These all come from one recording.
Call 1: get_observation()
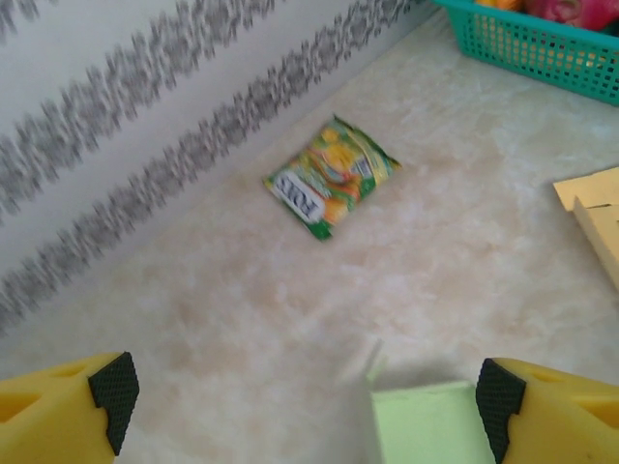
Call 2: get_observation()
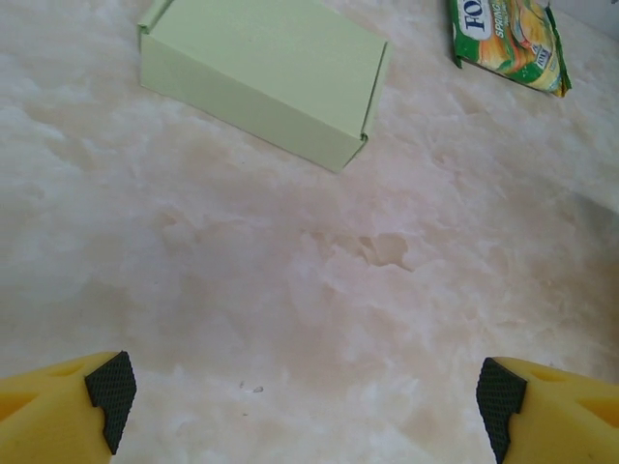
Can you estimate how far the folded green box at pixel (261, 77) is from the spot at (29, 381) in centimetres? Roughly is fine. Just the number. 20
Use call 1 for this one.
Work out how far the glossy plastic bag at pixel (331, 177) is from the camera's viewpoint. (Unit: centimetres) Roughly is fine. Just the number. 50
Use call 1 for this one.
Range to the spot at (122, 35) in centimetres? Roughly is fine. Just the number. 39
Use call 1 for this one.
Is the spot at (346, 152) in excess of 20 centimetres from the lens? yes
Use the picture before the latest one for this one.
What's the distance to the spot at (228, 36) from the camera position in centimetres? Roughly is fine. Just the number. 46
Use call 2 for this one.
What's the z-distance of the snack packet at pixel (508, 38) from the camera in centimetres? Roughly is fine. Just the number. 39
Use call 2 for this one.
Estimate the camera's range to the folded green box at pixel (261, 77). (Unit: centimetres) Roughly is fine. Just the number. 23
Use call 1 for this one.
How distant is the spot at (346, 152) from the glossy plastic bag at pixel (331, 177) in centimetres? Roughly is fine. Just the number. 4
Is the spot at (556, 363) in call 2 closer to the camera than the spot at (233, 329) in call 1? yes
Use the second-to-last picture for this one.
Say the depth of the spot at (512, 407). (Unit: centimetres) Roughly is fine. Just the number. 8
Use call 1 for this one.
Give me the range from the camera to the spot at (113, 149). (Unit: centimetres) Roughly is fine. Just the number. 47
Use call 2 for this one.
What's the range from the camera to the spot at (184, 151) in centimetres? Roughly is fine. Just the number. 24
